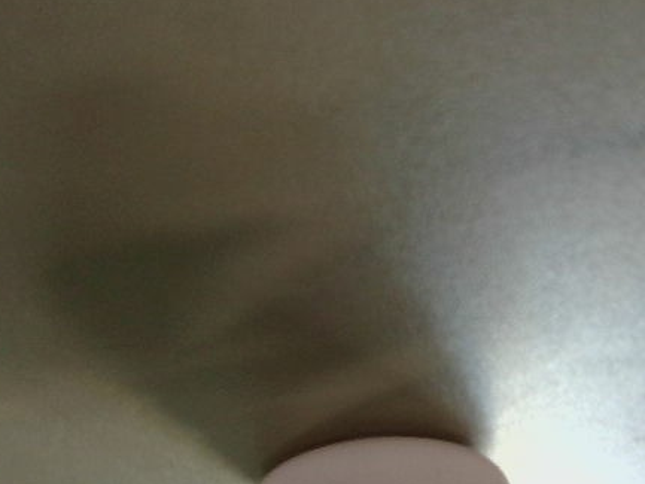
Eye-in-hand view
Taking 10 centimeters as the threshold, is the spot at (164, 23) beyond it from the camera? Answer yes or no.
No.
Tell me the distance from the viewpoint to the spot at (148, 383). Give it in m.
0.120 meters.
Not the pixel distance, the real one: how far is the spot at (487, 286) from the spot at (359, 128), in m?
0.038 meters.
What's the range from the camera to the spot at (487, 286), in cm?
10.5 centimeters.
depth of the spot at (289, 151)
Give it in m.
0.081 meters.
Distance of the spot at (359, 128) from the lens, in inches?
3.1 inches.
